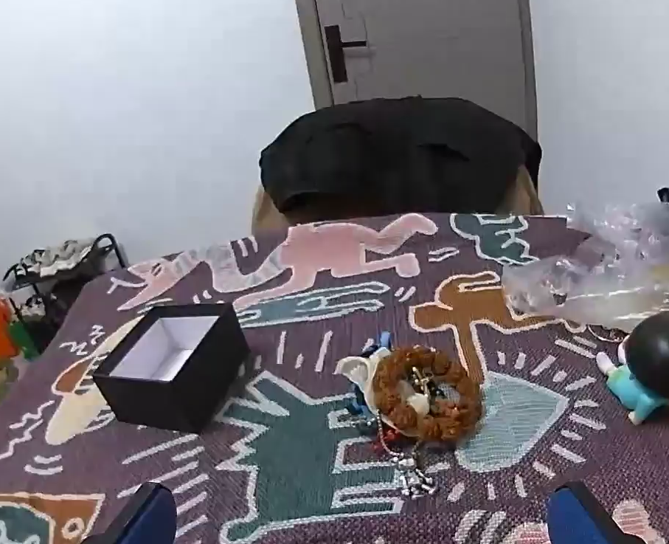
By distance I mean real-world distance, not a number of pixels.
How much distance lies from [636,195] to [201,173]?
1.617 meters

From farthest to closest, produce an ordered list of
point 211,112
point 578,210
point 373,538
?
point 211,112 → point 578,210 → point 373,538

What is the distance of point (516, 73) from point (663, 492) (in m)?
1.791

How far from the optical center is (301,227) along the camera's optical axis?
63.0 centimetres

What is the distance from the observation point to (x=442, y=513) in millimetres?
244

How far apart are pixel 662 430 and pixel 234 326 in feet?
1.275

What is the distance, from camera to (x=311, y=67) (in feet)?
5.434

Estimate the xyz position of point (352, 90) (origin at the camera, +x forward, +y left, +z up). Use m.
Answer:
(1.699, -0.061, 0.723)

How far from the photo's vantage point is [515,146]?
0.752 m

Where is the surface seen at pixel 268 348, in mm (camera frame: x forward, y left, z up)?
(455, 67, -77)

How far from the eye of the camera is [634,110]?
3.204 feet

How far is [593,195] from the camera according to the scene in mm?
1320

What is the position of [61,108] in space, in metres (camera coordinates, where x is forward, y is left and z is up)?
(1.687, 1.209, 0.788)

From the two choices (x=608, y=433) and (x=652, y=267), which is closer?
(x=608, y=433)

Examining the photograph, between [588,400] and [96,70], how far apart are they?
6.725ft

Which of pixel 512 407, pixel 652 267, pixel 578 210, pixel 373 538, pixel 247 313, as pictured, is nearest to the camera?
pixel 373 538

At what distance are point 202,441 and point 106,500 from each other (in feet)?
0.327

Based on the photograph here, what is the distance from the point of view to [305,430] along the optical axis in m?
0.344

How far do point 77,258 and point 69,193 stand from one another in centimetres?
33.3

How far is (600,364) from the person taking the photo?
0.334 m

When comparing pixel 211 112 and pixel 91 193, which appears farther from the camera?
pixel 91 193

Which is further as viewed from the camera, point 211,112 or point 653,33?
point 211,112

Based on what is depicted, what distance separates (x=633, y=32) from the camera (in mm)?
873
